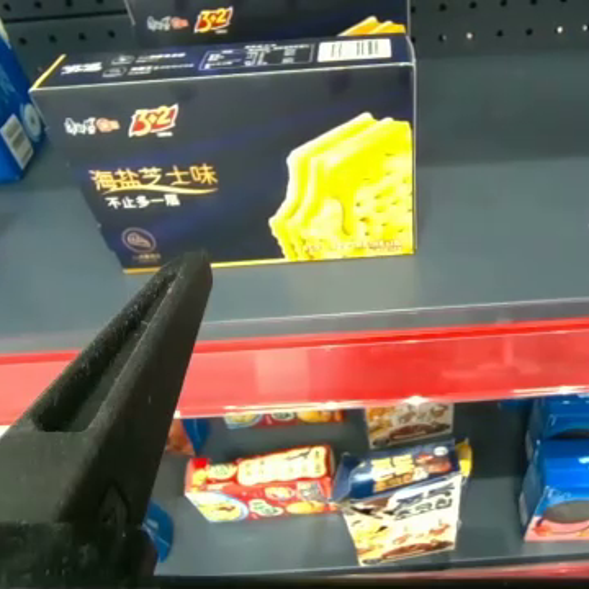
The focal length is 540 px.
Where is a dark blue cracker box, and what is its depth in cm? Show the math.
Position in the image: (246, 156)
Edges: (68, 165), (411, 144)
Size in the image = √((411 - 68)² + (165 - 144)²) = 344 px
Actual size ≈ 15.7 cm
Depth = focal length · actual size / size in the image = 540 · 15.7 / 344 = 24.6 cm
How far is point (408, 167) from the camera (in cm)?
25.2
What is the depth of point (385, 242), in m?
0.28
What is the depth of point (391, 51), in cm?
22.6
